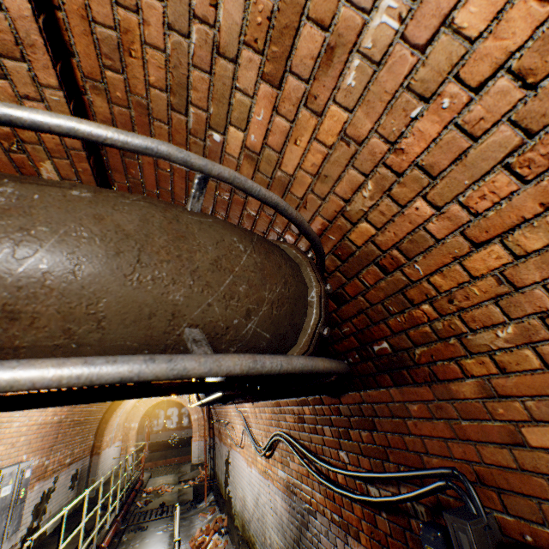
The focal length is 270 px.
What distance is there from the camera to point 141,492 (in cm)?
1320

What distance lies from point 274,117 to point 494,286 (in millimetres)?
1053

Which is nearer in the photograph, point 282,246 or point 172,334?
point 172,334

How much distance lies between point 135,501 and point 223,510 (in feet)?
20.6

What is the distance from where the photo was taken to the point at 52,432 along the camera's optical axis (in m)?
6.82

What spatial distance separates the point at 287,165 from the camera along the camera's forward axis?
1.26m

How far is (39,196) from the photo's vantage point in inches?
20.7

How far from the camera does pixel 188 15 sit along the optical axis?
943 millimetres

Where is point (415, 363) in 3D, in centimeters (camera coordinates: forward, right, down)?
(142, 73, 46)

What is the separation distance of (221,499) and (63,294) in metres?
11.2

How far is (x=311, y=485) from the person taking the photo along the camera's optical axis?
2.96 m

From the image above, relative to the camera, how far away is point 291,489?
3537 millimetres

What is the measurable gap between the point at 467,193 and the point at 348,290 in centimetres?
79

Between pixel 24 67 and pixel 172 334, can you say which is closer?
pixel 172 334

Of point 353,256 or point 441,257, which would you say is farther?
point 353,256

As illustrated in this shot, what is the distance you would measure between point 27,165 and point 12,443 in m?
6.51

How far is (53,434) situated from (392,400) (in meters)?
8.78

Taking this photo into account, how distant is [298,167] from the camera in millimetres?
1244

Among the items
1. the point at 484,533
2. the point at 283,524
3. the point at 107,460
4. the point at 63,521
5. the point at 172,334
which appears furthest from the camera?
the point at 107,460

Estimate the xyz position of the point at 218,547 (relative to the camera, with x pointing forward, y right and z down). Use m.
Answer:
(6.59, -1.35, 6.56)

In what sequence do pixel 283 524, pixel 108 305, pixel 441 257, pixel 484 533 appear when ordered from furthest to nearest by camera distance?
pixel 283 524 > pixel 484 533 > pixel 441 257 > pixel 108 305

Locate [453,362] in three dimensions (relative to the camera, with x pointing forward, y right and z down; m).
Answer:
(1.24, 0.81, 0.40)

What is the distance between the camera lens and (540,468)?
1030mm
